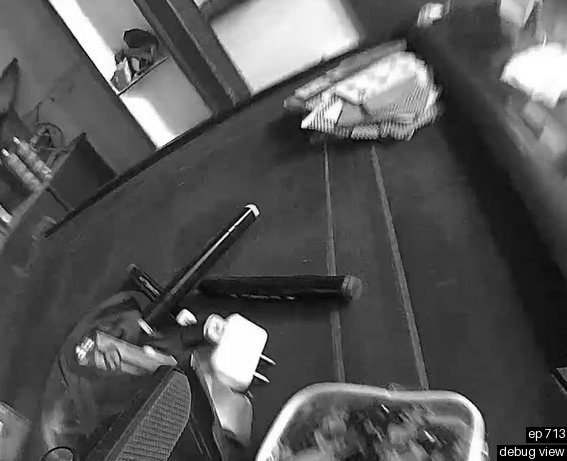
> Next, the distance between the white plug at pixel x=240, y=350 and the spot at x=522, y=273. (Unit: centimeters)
16
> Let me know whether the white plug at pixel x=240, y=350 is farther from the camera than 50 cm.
nope
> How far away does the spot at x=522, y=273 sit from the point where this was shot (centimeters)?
20
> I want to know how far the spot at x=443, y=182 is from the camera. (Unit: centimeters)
28
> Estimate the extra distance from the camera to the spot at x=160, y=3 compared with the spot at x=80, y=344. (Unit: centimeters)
90
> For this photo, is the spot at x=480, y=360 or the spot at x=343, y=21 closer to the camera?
spot at x=480, y=360
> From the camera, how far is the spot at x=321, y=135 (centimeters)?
42
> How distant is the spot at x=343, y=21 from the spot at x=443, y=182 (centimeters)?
137
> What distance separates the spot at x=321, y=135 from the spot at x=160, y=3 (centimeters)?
125
